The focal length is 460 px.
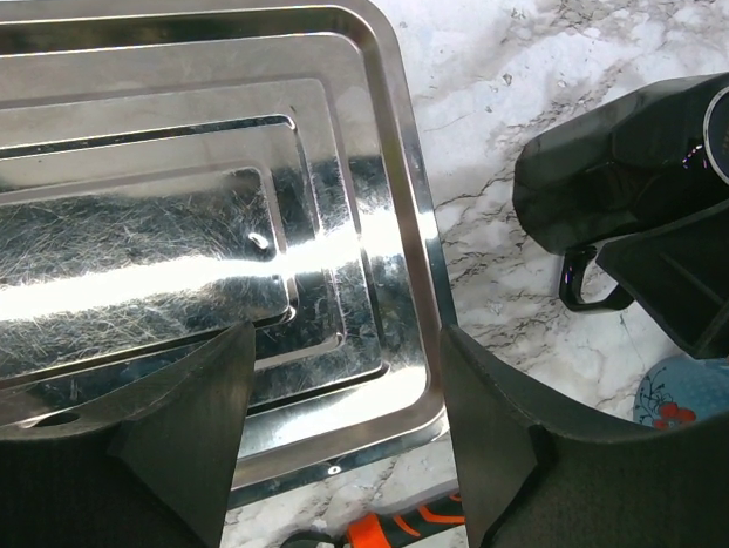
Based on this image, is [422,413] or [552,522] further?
[422,413]

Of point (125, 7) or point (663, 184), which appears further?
point (125, 7)

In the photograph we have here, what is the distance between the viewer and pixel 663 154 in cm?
19.4

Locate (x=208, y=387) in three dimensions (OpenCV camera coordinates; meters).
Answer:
(-0.036, 0.026, 0.105)

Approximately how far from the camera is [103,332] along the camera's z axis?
0.225 metres

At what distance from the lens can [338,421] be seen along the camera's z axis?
254mm

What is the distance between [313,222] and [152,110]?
3.91 inches

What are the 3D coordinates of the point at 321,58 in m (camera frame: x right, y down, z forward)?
(-0.024, -0.122, 0.259)

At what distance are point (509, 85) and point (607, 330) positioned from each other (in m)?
0.174

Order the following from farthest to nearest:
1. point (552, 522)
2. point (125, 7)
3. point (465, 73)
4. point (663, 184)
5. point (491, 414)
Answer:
1. point (465, 73)
2. point (125, 7)
3. point (663, 184)
4. point (491, 414)
5. point (552, 522)

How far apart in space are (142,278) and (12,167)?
78 mm

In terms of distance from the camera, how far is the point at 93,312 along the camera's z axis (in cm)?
22.4

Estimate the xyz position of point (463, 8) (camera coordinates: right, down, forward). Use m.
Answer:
(0.062, -0.166, 0.286)

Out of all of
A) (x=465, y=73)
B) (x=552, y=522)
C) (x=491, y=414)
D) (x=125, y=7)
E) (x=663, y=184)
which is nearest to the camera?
(x=552, y=522)

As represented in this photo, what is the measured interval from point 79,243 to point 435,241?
18.4cm

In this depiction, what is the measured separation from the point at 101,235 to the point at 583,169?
0.239 metres

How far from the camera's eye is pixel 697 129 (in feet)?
0.611

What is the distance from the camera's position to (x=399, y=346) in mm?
265

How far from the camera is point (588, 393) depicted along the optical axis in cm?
30.0

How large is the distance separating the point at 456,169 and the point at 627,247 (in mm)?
106

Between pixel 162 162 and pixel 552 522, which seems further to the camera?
pixel 162 162

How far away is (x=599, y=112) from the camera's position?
0.228 meters

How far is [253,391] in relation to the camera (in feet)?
0.797
